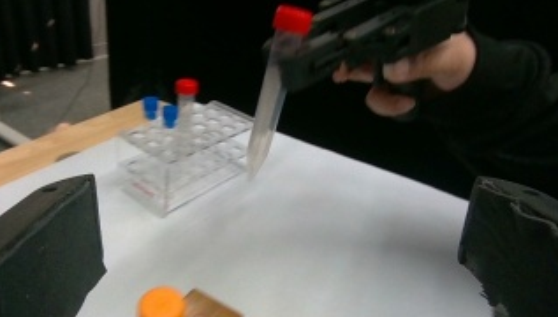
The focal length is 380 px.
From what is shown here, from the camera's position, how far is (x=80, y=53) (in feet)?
8.04

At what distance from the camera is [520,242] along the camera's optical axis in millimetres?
76

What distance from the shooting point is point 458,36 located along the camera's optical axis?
10.88 inches

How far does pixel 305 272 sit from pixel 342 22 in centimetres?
22.9

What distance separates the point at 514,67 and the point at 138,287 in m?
0.34

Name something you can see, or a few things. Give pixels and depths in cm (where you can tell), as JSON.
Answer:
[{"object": "clear rack", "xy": [187, 154]}, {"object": "tube", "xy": [268, 97], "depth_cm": 25.3}]

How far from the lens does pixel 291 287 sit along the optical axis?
1.157ft

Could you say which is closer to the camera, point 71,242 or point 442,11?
point 71,242

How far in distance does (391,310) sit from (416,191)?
24.1cm

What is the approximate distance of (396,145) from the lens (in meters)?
0.95

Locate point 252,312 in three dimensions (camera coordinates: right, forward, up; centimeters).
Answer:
(-2.3, 31.9, -13.1)

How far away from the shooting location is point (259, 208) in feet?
1.47

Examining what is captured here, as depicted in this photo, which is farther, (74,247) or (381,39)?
(381,39)

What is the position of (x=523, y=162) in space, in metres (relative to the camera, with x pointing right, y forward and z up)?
(0.195, 0.323, -0.004)

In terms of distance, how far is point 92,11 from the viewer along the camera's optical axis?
8.069ft

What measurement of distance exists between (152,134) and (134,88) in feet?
4.12

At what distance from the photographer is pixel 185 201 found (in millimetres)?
428
